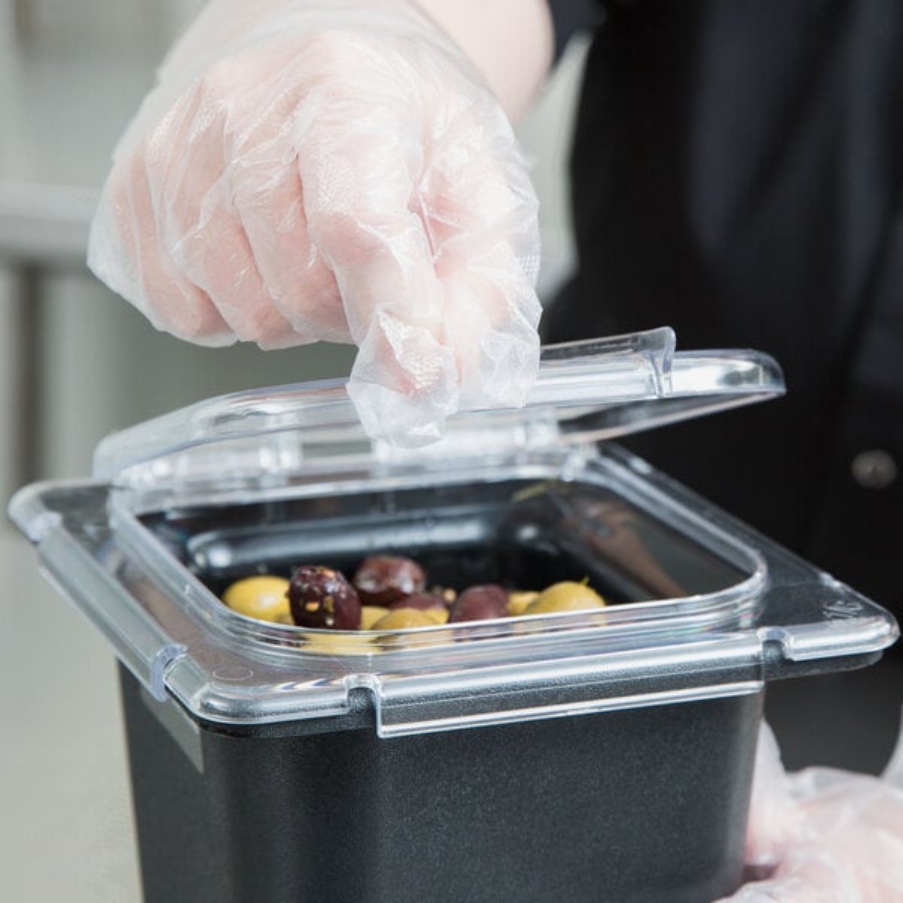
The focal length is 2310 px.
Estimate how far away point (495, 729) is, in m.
0.461
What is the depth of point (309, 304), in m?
0.490
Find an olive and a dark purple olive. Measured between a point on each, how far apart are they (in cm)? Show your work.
Olive: pixel (565, 598), depth ≈ 51.2 cm
Dark purple olive: pixel (387, 578), depth ≈ 53.1 cm
Difference in the image plane ≈ 4.0 cm
Depth difference = 53.1 − 51.2 = 1.9 cm
Distance = √(difference in the image plane² + depth difference²) = √(4.0² + 1.9²) = 4.4 cm
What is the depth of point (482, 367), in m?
0.470
